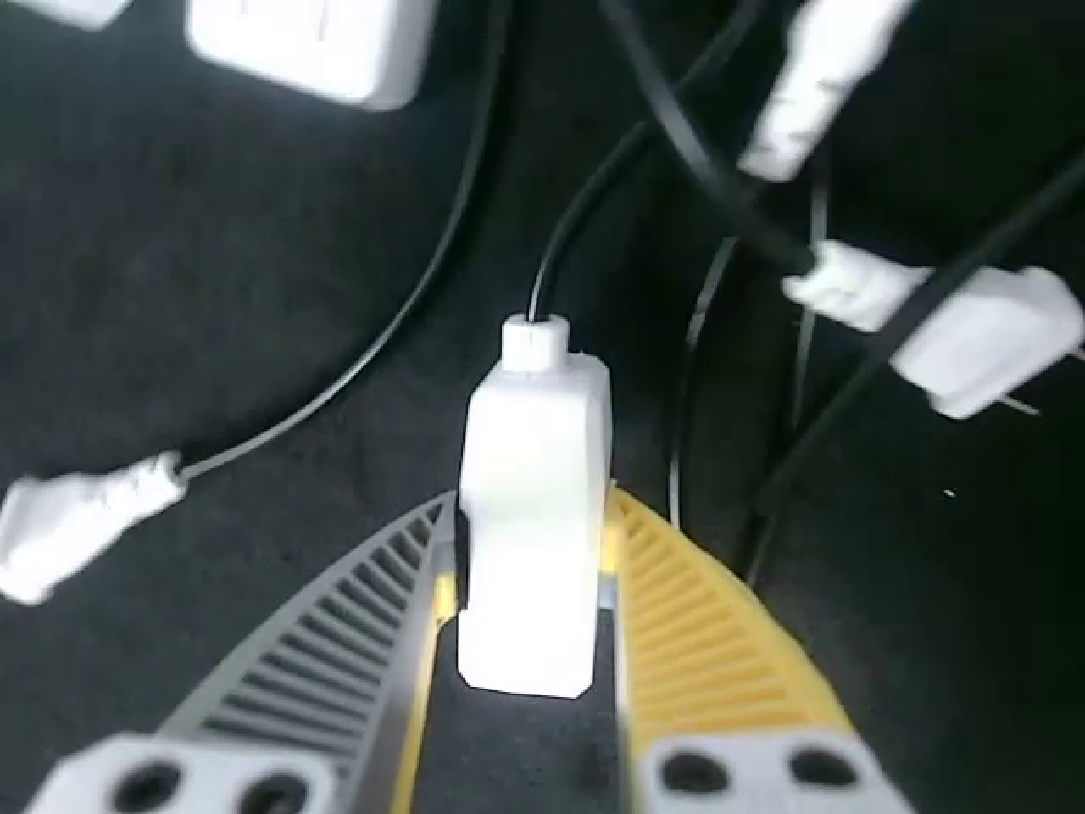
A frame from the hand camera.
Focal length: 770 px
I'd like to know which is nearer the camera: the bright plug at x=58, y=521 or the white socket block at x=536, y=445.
The white socket block
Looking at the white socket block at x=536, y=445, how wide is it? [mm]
Roughly 21mm
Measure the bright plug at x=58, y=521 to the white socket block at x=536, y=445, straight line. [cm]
Roughly 10.1cm
